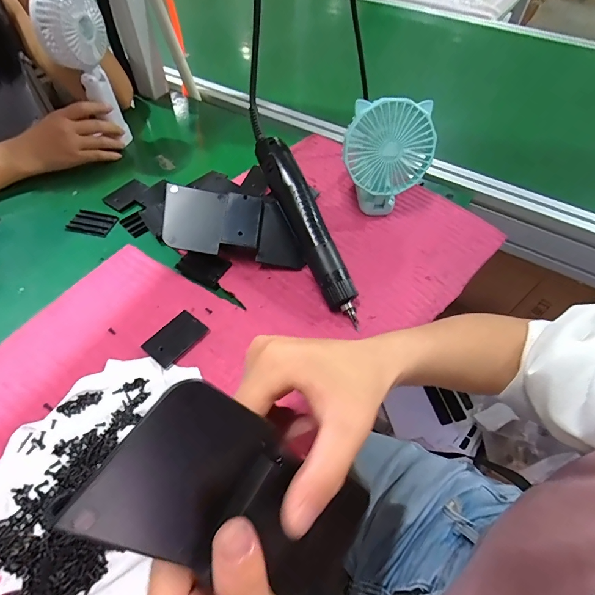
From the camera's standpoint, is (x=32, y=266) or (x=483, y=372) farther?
(x=32, y=266)

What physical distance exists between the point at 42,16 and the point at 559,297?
40.90 inches

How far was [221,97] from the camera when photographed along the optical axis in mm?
667

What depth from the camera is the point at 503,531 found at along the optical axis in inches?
11.11

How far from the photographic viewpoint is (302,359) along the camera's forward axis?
0.648ft

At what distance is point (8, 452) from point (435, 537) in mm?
412

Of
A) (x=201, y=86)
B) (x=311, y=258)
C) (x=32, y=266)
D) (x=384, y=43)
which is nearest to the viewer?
(x=311, y=258)

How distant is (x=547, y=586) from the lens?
0.221 metres

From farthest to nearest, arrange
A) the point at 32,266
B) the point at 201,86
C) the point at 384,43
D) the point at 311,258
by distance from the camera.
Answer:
the point at 384,43
the point at 201,86
the point at 32,266
the point at 311,258

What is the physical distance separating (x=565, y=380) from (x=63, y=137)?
2.047 ft

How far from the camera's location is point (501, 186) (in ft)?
1.681

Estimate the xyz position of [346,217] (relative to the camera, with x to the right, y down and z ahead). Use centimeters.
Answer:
(6.2, -10.2, 47.1)

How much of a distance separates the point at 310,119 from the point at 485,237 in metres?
0.340

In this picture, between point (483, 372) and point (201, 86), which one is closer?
point (483, 372)

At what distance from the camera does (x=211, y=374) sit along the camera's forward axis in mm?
341

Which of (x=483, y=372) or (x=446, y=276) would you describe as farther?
(x=446, y=276)

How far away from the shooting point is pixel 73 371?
0.341 meters

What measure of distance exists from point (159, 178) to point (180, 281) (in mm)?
191

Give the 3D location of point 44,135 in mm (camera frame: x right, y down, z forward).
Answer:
(-335, -214, 489)

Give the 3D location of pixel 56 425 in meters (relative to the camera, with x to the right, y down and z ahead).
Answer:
(-0.202, 0.107, 0.310)

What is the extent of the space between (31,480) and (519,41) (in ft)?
3.918

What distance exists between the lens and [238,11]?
4.225 ft

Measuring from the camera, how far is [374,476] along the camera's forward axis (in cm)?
50.1
